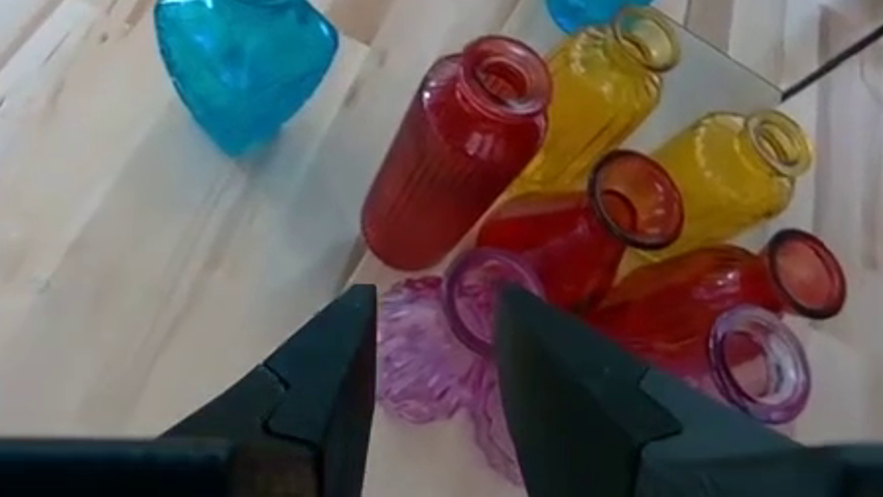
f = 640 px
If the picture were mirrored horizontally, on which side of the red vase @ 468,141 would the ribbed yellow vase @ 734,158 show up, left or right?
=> Left.
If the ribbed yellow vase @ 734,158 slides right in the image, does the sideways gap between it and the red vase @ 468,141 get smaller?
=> No.
